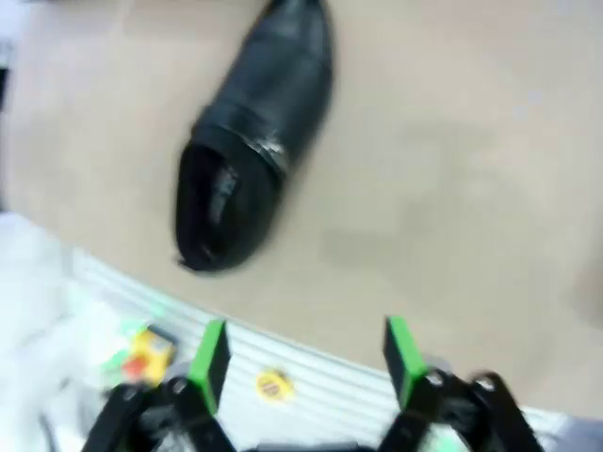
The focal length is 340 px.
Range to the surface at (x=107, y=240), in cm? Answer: 40.9 centimeters
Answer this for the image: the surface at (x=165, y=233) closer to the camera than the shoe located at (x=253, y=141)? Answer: no
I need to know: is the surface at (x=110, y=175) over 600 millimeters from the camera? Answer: no
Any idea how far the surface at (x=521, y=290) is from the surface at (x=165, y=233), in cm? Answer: 39.1 centimeters
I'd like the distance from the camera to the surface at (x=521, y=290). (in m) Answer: 0.289 meters
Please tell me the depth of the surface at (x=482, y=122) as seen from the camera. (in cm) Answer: 26.4 centimeters
